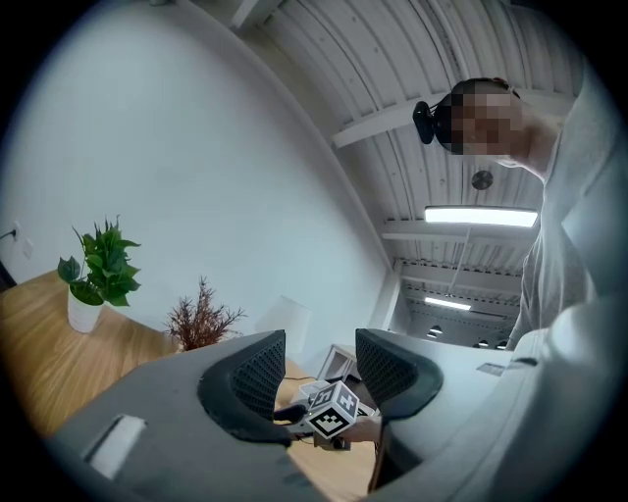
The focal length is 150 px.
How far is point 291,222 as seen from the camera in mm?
1320

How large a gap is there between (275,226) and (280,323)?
0.875 meters

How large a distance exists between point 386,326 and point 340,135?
115.42 inches

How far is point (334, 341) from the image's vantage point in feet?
6.002

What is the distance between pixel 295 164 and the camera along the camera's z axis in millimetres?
1292

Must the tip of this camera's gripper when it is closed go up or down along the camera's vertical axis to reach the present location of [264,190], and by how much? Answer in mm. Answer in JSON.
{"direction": "up", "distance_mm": 549}

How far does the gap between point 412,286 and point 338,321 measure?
2.642 meters

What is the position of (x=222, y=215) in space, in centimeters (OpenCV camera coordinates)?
(-66.1, -25.5, 93.1)

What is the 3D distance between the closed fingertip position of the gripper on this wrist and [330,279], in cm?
162.6

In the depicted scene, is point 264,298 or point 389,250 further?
point 389,250

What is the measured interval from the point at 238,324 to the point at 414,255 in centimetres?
309.1

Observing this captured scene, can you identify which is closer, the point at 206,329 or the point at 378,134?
the point at 206,329

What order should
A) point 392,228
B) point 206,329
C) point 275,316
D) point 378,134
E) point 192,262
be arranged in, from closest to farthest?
point 206,329 < point 275,316 < point 192,262 < point 378,134 < point 392,228

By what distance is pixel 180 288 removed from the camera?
0.757m

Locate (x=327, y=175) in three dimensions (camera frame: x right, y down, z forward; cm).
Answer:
(13.0, -86.0, 157.8)

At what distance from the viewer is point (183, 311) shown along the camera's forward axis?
1.066 ft

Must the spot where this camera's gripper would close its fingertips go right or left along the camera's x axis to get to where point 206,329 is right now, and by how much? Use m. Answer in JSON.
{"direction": "left", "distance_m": 0.322}

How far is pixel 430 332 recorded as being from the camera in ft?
9.212

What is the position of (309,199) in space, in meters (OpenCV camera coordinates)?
(-0.062, -0.519, 1.433)

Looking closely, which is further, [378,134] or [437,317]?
[437,317]

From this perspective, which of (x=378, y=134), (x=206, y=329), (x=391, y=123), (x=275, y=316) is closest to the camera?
(x=206, y=329)

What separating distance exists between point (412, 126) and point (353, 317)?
253.5 centimetres

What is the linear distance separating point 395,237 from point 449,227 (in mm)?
807

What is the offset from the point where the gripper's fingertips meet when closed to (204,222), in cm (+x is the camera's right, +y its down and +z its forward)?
(-75.9, -25.1, 74.4)

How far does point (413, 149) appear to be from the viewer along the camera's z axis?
1286mm

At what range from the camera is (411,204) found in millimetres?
1888

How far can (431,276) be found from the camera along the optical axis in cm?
250.0
